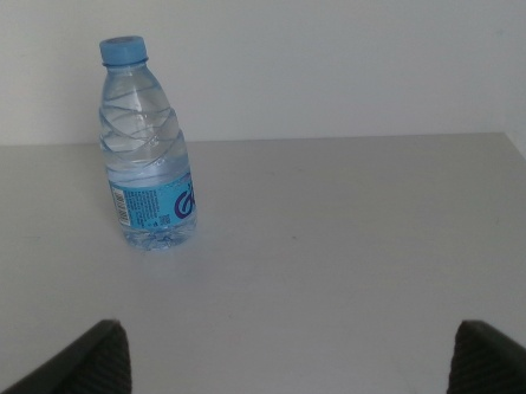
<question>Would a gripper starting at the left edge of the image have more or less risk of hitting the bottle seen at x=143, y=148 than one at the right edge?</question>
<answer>more</answer>
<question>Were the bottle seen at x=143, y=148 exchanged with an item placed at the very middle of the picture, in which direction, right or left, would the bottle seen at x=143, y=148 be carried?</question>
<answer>right</answer>
